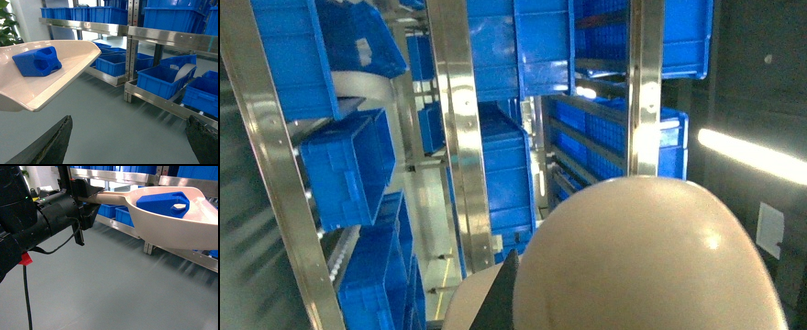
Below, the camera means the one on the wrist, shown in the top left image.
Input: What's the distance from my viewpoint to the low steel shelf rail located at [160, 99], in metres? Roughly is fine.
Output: 1.18
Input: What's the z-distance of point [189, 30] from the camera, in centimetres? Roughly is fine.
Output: 94
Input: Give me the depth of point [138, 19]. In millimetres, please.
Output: 1247
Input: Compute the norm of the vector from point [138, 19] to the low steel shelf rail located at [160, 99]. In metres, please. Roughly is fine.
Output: 0.75
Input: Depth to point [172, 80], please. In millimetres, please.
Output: 1484
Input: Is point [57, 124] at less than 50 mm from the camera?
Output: Nope
